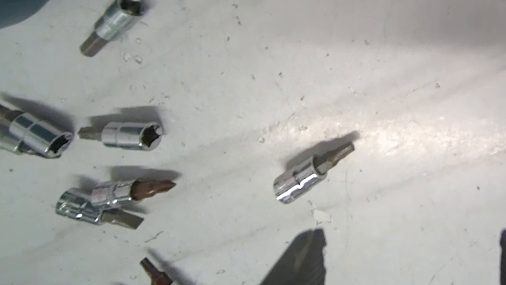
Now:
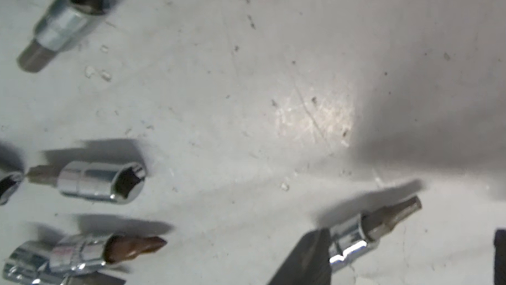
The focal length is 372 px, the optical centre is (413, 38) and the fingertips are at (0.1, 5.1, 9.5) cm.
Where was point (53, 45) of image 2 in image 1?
[107, 36]
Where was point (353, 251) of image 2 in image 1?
[308, 181]
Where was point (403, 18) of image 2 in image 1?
[337, 17]
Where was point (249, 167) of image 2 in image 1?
[236, 125]
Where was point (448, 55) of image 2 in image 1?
[367, 41]
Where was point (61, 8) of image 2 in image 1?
[114, 11]
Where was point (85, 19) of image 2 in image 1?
[128, 19]
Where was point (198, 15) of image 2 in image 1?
[203, 16]
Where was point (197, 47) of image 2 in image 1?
[202, 38]
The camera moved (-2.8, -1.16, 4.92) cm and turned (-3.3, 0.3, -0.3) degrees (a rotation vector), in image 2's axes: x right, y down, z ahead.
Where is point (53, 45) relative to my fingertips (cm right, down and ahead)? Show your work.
Match in image 1: (107, 36)
Lens distortion: small
Without the rotation = (107, 36) rotated by (3.3, -0.3, 0.3) degrees = (103, 13)
Parallax in x = 103 - 53 = 50 px
Pixels from centre = 103 - 413 = -310 px
Depth = (focal length × move right - pixels from centre × move ahead) / parallax = (372 × (-2.8) - (-310) × 4.92) / 50 = (-1041.6 - (-1525.2)) / 50 = 483.6 / 50 = 9.7 cm
Right of the camera = (x - centre x) × depth / focal length = (53 - 413) × 9.7 / 372 = -9.4 cm
Down from the camera = (y - centre y) × depth / focal length = (45 - 38) × 9.7 / 372 = 0.2 cm
From the fingertips = (right, down, depth) - fingertips = (-9.4, 0.2, 9.7) - (0.1, 5.1, 9.5) = (-9.5, -4.9, 0.2) cm
Would closing now pinch that exact spot? no
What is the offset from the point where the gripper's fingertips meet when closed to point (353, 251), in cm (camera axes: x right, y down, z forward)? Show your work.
Match in image 1: (308, 181)
Lens distortion: small
Without the rotation = (308, 181) rotated by (3.3, -0.3, 0.3) degrees = (307, 157)
Parallax in y = 157 - 251 = -94 px
Pixels from centre = 157 - 38 = 119 px
Depth = (focal length × move down - pixels from centre × move ahead) / parallax = (372 × (-1.16) - 119 × 4.92) / (-94) = (-431.52 - 585.48) / (-94) = -1017 / (-94) = 10.8 cm
Right of the camera ≈ -1.7 cm
Down from the camera ≈ 5.7 cm
From the fingertips = (right, down, depth) - fingertips = (-1.7, 5.7, 10.8) - (0.1, 5.1, 9.5) = (-1.8, 0.6, 1.3) cm
Would closing now pinch that exact spot? maybe
